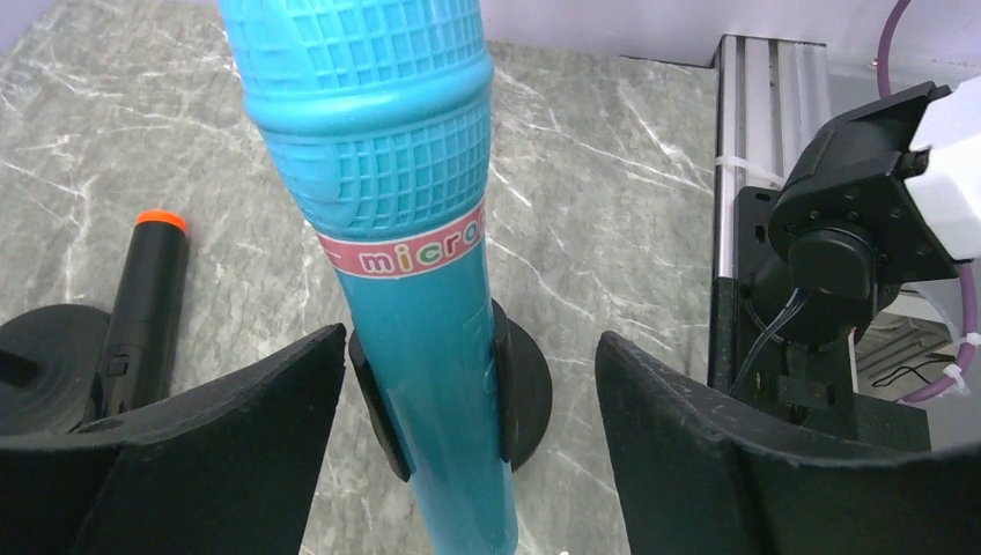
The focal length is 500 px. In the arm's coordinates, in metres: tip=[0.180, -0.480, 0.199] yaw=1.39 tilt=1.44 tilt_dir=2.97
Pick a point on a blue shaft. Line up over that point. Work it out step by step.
Blue shaft: pixel (406, 230)
Going straight down, the gripper lands at: (468, 339)
Gap right in the picture ≈ -0.007 m
Gap up in the picture ≈ -0.007 m (measured parallel to the ground, though from here the point appears above the landing spot)
Picture right, in the arm's axes = (cos(yaw), sin(yaw)) = (cos(1.39), sin(1.39)) = (0.180, 0.984)
Picture up, in the arm's axes = (-sin(yaw), cos(yaw)) = (-0.984, 0.180)
Move = gap right · picture right + gap up · picture up = -0.007 · (0.180, 0.984) + (-0.007) · (-0.984, 0.180) = (0.006, -0.008) m
New position = tip + move = (0.180, -0.480) + (0.006, -0.008) = (0.186, -0.488) m
Distance to move = √(0.006² + (-0.008)²) = 0.010 m
Already lined up (within 0.02 m)? 0.010 < 0.02, so yes
